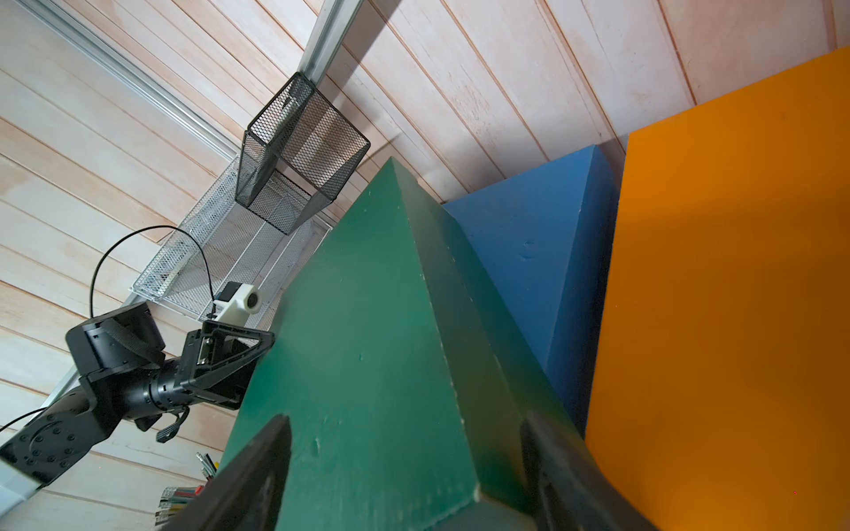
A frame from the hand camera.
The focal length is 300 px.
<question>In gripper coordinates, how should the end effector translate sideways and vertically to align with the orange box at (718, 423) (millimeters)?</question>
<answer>Move 141 mm to the right and 34 mm down.</answer>
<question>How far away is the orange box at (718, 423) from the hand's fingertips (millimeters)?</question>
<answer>Close to 148 mm.</answer>
